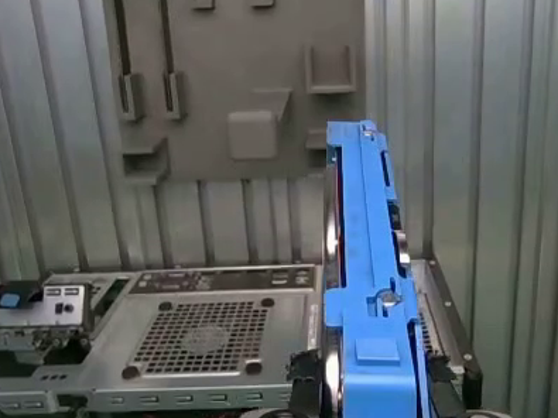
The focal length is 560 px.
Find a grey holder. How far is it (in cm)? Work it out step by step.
Pixel: (233, 3)
Edges: (110, 47), (364, 35)
Size in the image = √((364 − 110)² + (47 − 35)²) = 254 px
True size ≈ 20.5 cm
Depth = focal length × true size ÷ size in the image = 560 × 20.5 ÷ 254 = 45.2 cm
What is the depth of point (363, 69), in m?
0.454
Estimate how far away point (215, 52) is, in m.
0.451
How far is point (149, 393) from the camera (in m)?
0.350
